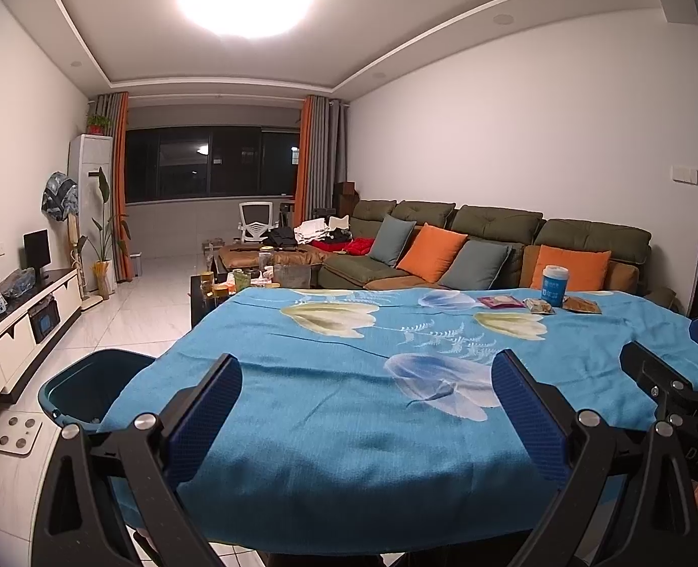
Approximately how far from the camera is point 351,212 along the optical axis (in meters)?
3.645

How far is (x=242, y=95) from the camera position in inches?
125.16

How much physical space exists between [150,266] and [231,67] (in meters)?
2.902

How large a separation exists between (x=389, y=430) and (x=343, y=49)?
10.316 feet

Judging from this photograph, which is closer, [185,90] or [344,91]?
[185,90]

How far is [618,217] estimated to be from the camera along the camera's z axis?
1190 millimetres

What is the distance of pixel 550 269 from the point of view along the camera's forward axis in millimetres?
525

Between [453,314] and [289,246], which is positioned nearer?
[453,314]

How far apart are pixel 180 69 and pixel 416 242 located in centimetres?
300.6

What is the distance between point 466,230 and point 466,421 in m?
1.963

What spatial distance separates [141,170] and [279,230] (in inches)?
102.82

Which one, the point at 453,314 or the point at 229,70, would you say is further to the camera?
the point at 229,70

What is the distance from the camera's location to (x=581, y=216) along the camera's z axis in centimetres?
140.9

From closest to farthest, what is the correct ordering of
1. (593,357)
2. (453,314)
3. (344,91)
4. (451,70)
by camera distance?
(593,357) < (453,314) < (451,70) < (344,91)

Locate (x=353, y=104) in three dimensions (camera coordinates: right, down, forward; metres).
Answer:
(0.036, -2.386, 3.652)

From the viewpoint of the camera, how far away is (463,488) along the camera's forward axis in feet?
0.552

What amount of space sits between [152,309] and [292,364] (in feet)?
8.536

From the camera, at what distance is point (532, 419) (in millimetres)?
79

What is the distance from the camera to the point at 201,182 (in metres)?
4.143

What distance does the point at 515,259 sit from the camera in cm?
156.7

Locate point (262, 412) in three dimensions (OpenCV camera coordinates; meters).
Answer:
(-0.076, 0.112, 0.245)

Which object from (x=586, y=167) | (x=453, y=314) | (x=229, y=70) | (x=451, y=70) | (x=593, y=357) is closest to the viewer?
(x=593, y=357)

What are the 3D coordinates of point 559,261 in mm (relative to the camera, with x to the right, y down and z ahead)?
(1028, -96, 1261)
